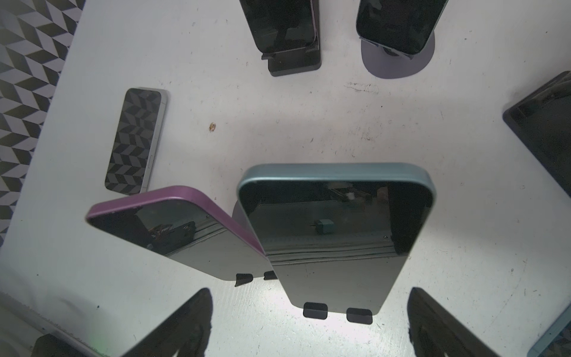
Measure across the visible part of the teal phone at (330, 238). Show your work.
Actual span ≈ 6.8 cm
Edge pixels: (257, 238), (416, 238)
Span in the image = 416 - 257 = 159 px
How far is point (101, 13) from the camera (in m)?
0.358
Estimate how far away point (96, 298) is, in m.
0.292
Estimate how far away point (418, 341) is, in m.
0.081
